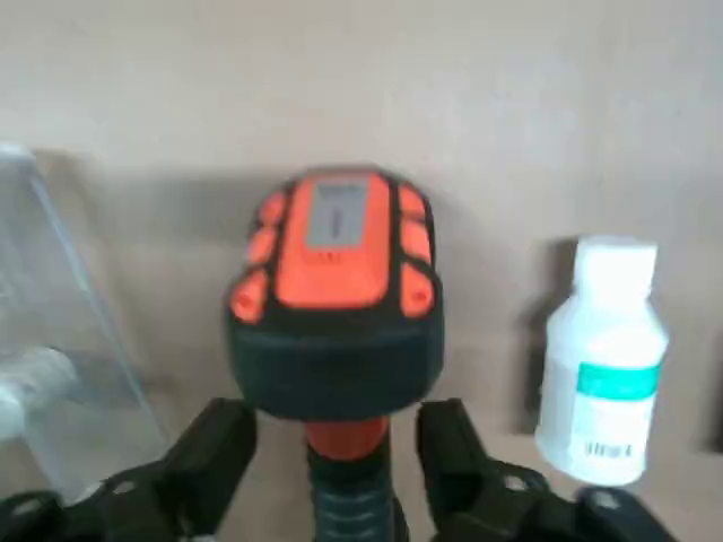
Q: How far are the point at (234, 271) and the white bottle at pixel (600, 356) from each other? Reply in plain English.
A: They're about 16.3 centimetres apart.
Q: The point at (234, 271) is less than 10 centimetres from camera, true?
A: No.
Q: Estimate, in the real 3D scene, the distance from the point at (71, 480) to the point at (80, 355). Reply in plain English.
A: roughly 8.0 centimetres
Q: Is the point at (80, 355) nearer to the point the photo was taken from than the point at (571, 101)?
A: No.
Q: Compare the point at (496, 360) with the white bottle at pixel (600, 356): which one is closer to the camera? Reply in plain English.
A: It's the white bottle at pixel (600, 356).
